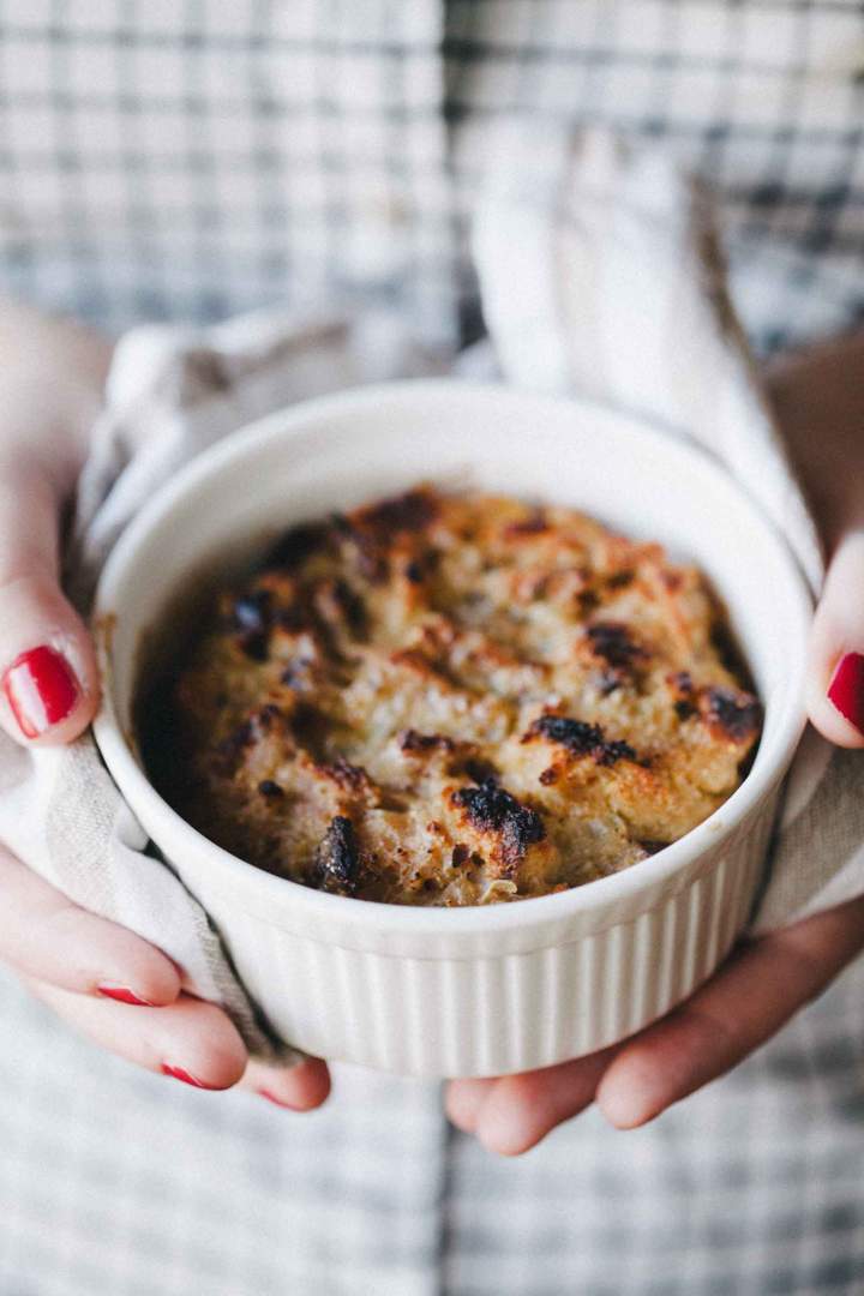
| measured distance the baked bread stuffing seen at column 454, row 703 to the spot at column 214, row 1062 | 7 cm. |
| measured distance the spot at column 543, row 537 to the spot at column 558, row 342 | 5 cm. |
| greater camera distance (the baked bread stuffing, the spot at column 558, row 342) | The spot at column 558, row 342. |
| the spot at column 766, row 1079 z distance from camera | 41 cm. |
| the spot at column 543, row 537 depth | 36 cm. |
